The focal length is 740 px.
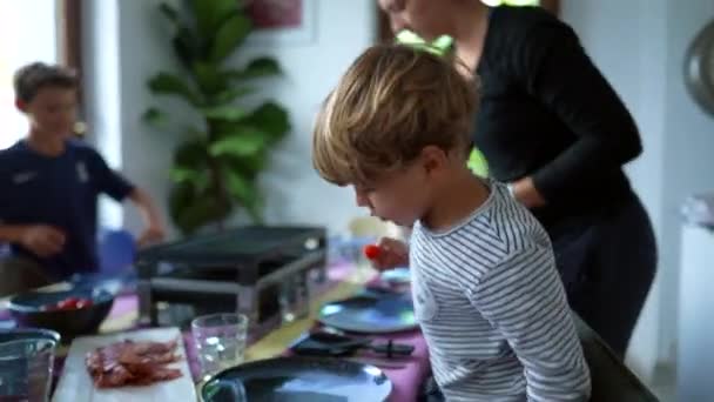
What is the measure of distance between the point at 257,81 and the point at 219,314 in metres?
2.60

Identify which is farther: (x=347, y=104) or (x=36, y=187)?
(x=36, y=187)

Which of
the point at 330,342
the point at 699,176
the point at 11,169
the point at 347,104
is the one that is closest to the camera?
the point at 347,104

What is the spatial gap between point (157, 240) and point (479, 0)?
50.6 inches

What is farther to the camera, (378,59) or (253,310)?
(253,310)

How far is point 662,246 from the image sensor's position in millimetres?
3385

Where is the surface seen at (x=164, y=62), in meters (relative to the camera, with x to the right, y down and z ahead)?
(-0.95, -0.68, 3.65)

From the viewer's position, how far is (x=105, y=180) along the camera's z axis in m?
2.55

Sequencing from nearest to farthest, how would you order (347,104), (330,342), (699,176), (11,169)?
(347,104) → (330,342) → (11,169) → (699,176)

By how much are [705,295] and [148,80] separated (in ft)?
8.39

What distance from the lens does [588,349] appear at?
3.44ft

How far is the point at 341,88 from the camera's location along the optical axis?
0.96m

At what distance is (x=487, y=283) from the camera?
878 millimetres

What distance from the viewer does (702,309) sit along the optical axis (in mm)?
2418

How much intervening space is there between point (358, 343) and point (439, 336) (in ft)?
1.13

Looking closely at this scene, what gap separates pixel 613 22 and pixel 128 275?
2.56 metres

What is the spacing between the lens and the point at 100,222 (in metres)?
3.43

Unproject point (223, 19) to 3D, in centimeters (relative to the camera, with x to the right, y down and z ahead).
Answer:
(-66, -89, 365)

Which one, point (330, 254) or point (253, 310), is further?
point (330, 254)

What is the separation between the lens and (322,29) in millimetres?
3682

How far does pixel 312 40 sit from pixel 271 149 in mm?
593

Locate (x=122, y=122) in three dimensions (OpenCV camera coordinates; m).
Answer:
(-1.07, -0.36, 3.39)

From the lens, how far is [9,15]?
3180 millimetres
